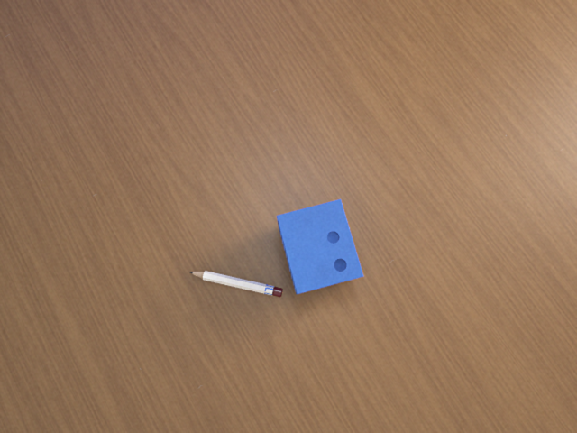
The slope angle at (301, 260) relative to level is 0 deg.
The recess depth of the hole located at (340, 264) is 0.5 cm.
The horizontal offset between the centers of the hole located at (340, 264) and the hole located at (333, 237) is 2.3 cm.
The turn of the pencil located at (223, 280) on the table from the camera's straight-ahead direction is 77 deg.
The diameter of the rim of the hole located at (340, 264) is 1.0 cm.
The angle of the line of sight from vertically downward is 11 deg.
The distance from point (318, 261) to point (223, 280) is 9.5 cm.
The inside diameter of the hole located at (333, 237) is 1.0 cm.
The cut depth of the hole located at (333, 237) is 0.4 cm.
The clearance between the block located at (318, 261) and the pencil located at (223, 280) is 1.0 cm.
